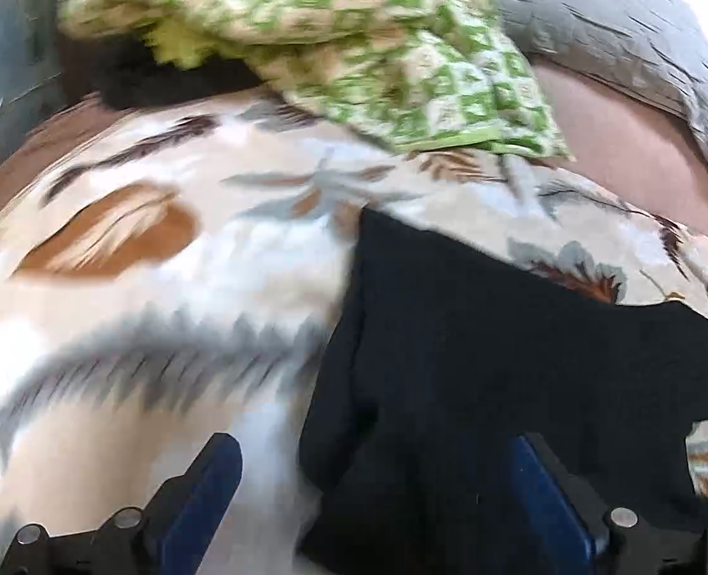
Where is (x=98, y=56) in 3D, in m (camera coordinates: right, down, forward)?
(-0.353, -0.329, 0.385)

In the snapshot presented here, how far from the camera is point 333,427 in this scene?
184 millimetres

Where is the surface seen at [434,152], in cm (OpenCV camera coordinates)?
(8.6, -15.0, 40.8)

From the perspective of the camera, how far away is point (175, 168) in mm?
330

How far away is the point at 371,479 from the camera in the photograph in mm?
167

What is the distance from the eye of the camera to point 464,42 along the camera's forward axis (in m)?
0.387

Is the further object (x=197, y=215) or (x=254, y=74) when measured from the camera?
(x=254, y=74)

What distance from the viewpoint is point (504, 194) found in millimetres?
384

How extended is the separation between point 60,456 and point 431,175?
0.380 metres

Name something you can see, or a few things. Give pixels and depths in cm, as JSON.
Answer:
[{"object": "cream leaf-print sheet", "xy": [141, 309], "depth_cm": 21.7}, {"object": "green-patterned cloth", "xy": [345, 34], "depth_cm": 34.5}, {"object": "grey pillow", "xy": [637, 42], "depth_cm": 35.3}]

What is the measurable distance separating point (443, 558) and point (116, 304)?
0.236m

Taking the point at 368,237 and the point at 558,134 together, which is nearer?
the point at 368,237

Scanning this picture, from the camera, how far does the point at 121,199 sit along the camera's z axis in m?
0.279

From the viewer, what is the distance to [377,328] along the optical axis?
0.227m

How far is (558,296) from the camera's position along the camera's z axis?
0.274 metres

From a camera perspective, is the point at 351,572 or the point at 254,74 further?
the point at 254,74

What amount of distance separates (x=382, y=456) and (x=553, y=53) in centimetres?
56.2

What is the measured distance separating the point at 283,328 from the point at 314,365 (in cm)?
3.0
